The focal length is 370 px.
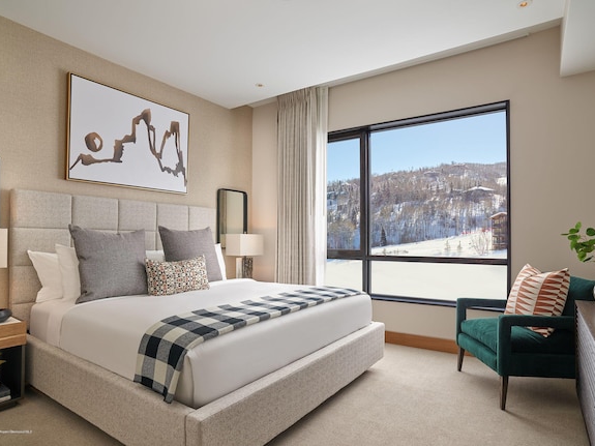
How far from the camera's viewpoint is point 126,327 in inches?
78.5

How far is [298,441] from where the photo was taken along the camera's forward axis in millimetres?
2014

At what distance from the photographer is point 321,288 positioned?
10.1 feet

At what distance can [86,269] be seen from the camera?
2668mm

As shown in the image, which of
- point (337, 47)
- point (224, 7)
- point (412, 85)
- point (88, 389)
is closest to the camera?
point (88, 389)

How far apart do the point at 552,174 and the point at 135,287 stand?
3507 mm

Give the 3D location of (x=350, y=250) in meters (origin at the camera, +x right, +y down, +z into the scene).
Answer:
(0.62, 0.33, 4.37)

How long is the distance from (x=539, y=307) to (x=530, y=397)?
617mm

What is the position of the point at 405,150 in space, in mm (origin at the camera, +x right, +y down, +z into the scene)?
(1192, -801, 4106)

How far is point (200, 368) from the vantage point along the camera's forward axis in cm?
164

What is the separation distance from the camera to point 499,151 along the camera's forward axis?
11.6 ft

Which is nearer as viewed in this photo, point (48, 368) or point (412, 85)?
point (48, 368)

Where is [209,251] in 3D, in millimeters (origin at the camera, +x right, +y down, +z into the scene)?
(-837, 276, 3560)

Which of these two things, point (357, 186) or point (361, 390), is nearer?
point (361, 390)

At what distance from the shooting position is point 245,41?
120 inches

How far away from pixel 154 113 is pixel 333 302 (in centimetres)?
261

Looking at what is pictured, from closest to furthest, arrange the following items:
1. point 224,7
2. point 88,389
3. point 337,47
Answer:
point 88,389
point 224,7
point 337,47

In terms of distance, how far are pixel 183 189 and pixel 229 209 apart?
71 centimetres

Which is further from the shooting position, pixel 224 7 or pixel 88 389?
pixel 224 7

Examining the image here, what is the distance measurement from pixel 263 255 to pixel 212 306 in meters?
2.57

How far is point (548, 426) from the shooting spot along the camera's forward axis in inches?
84.9

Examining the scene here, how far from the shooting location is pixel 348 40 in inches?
119

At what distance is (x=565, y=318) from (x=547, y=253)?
0.94 meters
